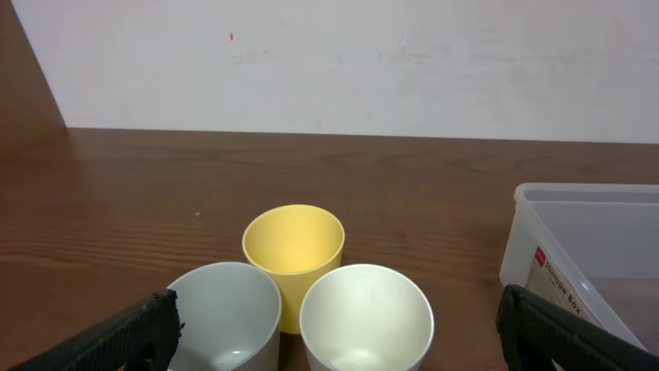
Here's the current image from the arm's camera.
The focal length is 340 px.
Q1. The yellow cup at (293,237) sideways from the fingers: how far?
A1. Left by 3.3 cm.

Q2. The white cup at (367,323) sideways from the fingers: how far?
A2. Right by 2.6 cm.

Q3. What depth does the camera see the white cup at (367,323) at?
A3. Around 24.1 cm.

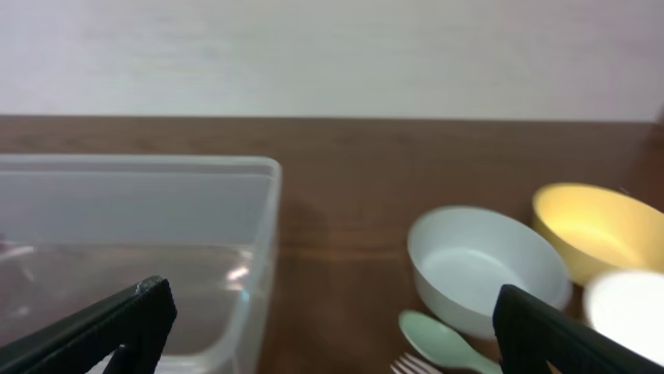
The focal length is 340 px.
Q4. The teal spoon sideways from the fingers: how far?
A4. Right by 7.8 cm.

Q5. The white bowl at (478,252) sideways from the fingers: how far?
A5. Right by 14.5 cm.

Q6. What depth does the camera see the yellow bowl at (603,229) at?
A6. Around 34.5 cm.

